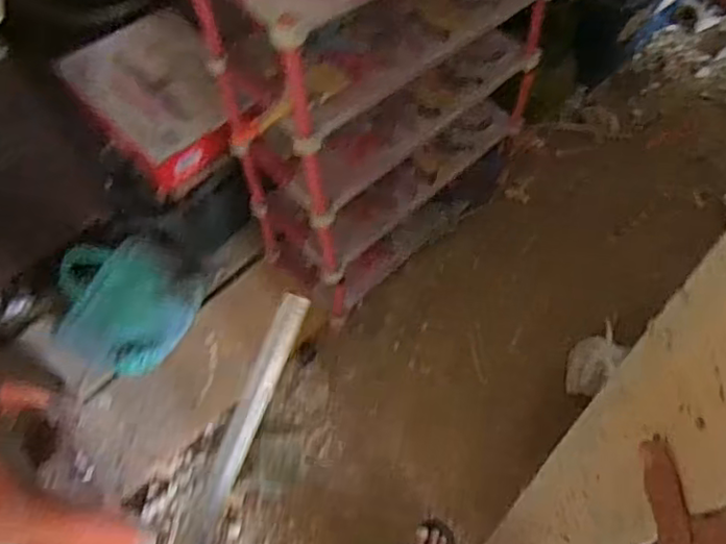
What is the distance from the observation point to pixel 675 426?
43.6 centimetres

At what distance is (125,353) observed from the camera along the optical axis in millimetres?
1608

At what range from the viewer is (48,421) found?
151.6cm

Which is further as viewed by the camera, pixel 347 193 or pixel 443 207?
pixel 443 207

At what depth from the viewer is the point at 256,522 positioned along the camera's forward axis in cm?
142.4

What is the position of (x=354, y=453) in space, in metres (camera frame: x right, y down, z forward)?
(-0.011, 0.385, 1.486)

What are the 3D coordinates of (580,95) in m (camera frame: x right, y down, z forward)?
(0.633, -0.514, 1.828)

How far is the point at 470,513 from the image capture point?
141.7 cm

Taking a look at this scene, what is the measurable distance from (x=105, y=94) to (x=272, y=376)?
1140mm

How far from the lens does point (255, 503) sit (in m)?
1.434

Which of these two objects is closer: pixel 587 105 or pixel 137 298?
pixel 137 298

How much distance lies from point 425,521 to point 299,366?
1.402ft

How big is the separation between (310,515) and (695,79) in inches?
65.64

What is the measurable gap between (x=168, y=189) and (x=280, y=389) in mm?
500

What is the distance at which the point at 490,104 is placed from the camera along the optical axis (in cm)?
153.8

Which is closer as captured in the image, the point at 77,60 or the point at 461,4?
the point at 461,4

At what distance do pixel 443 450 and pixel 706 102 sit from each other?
136.0 cm

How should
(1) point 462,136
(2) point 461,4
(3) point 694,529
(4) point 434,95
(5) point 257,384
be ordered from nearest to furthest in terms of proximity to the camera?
(3) point 694,529
(5) point 257,384
(2) point 461,4
(4) point 434,95
(1) point 462,136

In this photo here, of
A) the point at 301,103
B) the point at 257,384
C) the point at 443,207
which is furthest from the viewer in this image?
the point at 443,207

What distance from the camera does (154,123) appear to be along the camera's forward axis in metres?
1.464

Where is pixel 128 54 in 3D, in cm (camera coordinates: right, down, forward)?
(-53.8, -51.3, 157.3)

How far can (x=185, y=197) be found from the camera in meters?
1.513

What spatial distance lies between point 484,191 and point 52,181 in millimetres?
1065
